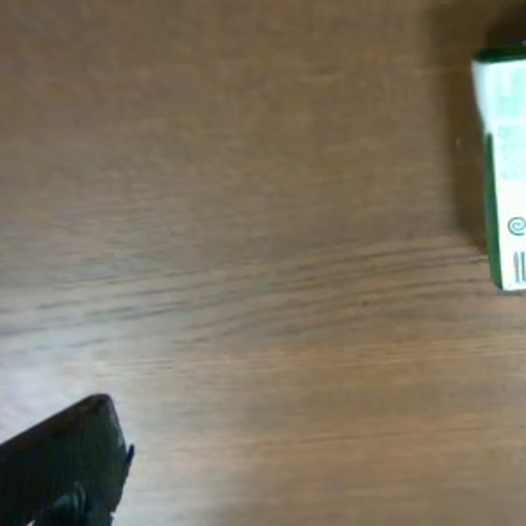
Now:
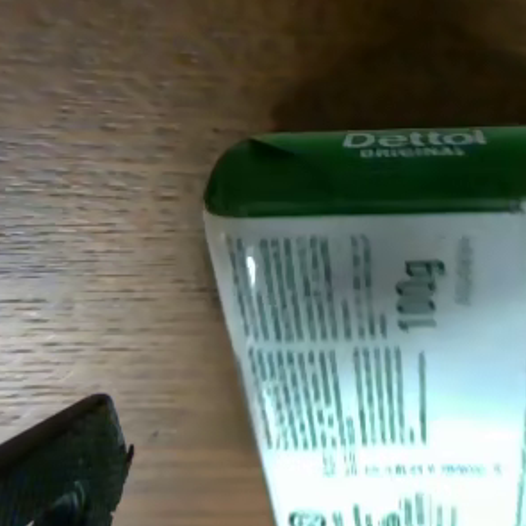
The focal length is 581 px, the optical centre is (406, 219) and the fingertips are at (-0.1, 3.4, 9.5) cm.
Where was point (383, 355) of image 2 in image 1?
out of view
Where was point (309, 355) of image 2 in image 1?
[522, 126]
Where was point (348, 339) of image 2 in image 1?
out of view
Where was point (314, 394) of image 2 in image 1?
[522, 146]
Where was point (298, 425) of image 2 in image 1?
[515, 164]
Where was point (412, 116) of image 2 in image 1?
out of view
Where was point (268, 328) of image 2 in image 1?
[505, 114]
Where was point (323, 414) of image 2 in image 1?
out of view
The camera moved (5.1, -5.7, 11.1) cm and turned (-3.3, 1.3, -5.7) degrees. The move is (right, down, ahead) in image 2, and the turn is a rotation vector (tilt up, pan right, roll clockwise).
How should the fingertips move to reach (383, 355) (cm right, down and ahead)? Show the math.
Same point in image 1: out of view, so can't triangulate
Estimated depth ≈ 7.9 cm
Right of the camera = (x − centre x) × depth ÷ focal length = (383 − 406) × 7.9 ÷ 581 = -0.3 cm
Down from the camera = (y − centre y) × depth ÷ focal length = (355 − 219) × 7.9 ÷ 581 = 1.8 cm
From the fingertips = (right, down, depth) − fingertips = (-0.3, 1.8, 7.9) − (-0.1, 3.4, 9.5) = (-0.2, -1.6, -1.6) cm
Between the fingers? no
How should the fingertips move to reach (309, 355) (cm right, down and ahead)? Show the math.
Same point in image 1: (522, 126)
Lens distortion: small
With the camera's turn undone = (522, 126) rotated by (3.3, -1.3, 5.7) degrees = (520, 103)
Disparity in y = 103 − 355 = -252 px
Pixels from centre = 103 − 219 = -116 px
Depth = (focal length × move down − pixels from centre × move ahead) ÷ disparity = (581 × (-5.7) − (-116) × 11.1) ÷ (-252) = (-3311.7 − (-1287.6)) ÷ (-252) = -2024.1 ÷ (-252) = 8.0 cm
Right of the camera = (x − centre x) × depth ÷ focal length = (309 − 406) × 8.0 ÷ 581 = -1.3 cm
Down from the camera = (y − centre y) × depth ÷ focal length = (355 − 219) × 8.0 ÷ 581 = 1.9 cm
From the fingertips = (right, down, depth) − fingertips = (-1.3, 1.9, 8.0) − (-0.1, 3.4, 9.5) = (-1.2, -1.5, -1.5) cm
Between the fingers? no
